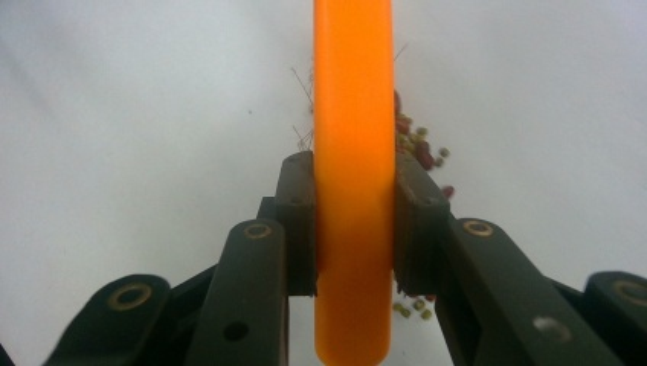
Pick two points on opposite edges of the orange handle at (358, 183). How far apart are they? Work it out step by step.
Real span ≈ 2.0 cm
Edge pixels: (316, 183), (392, 183)
Span in pixels = 392 - 316 = 76 px
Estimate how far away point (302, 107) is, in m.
0.188
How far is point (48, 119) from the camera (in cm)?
20.8
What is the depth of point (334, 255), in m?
0.087
